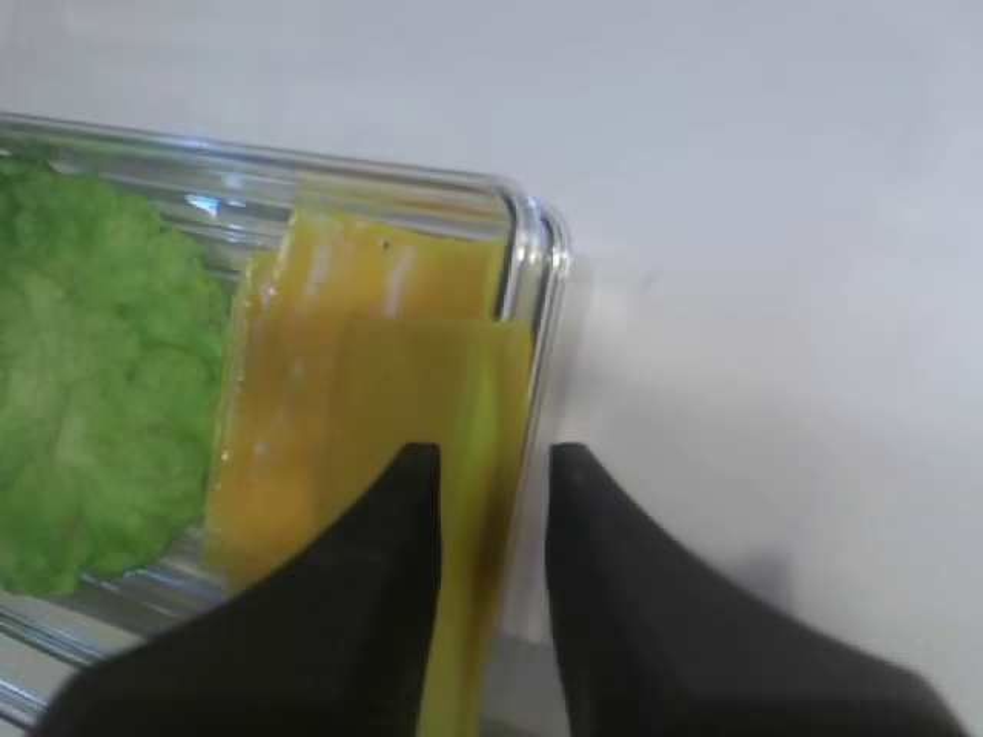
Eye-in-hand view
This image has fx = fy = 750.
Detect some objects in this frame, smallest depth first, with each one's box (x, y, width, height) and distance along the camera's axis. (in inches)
- green lettuce: [0, 158, 227, 436], 8.2 in
- clear plastic container: [0, 115, 568, 613], 8.3 in

